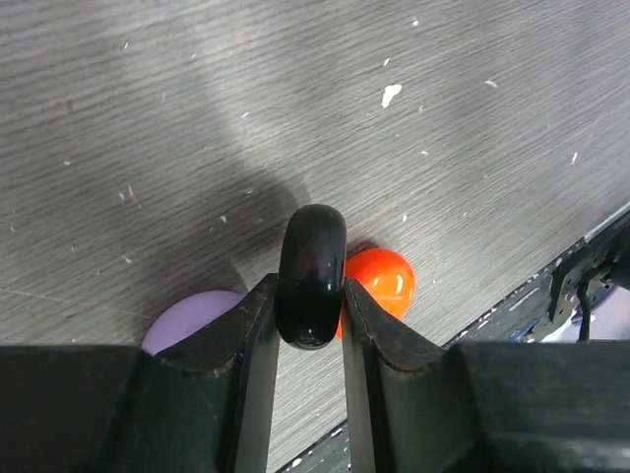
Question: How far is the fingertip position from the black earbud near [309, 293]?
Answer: 3.5 cm

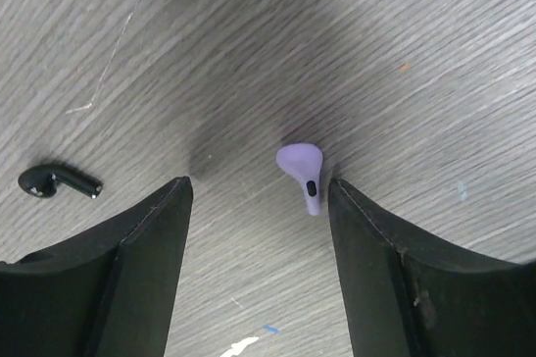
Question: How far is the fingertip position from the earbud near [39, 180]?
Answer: 9.2 cm

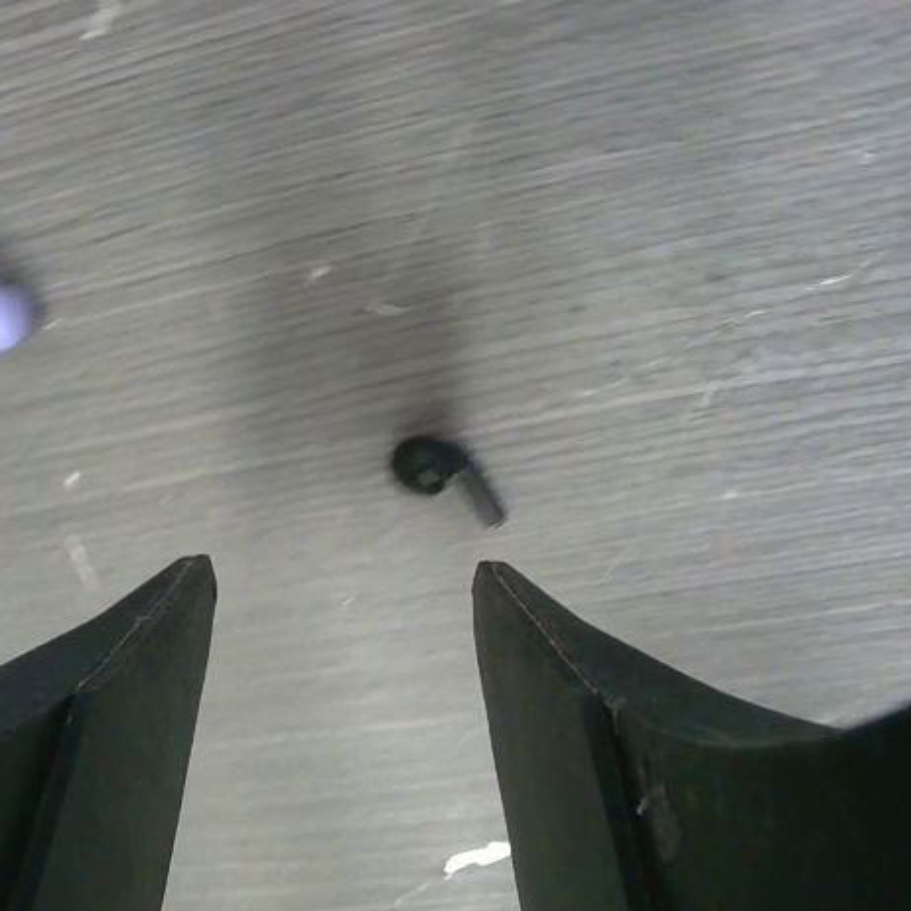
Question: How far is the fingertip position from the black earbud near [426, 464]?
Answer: 4.9 cm

